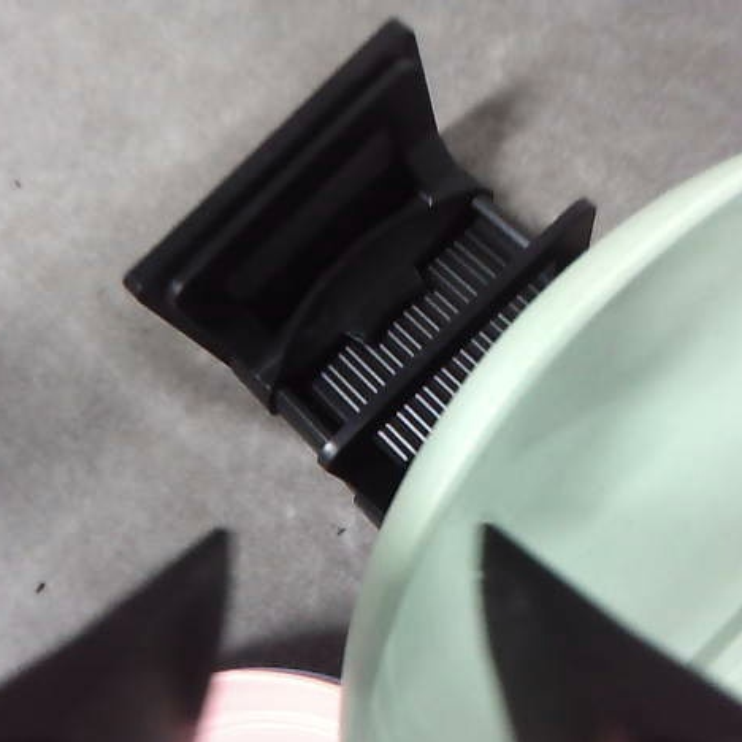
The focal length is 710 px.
can u tell if the green plate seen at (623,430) is left or right of gripper
Right
gripper axis vs the rack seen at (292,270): inside 5 centimetres? Return a boolean.
True
Robot, how far up or down in your own frame do you need to shift to line up with the green plate?
0.8 centimetres up
What forward distance along the approach axis separates the fingertips from the green plate?
3.2 centimetres
